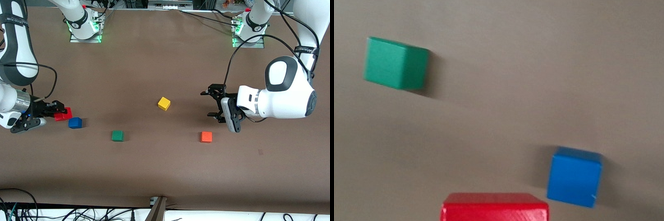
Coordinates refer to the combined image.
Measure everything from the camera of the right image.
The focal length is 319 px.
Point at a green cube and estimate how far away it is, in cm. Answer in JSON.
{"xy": [396, 64], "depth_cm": 34.5}
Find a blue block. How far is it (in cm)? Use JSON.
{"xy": [574, 176], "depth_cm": 32.0}
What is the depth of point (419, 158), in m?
0.419
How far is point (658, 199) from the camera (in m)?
0.355
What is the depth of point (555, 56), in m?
0.355
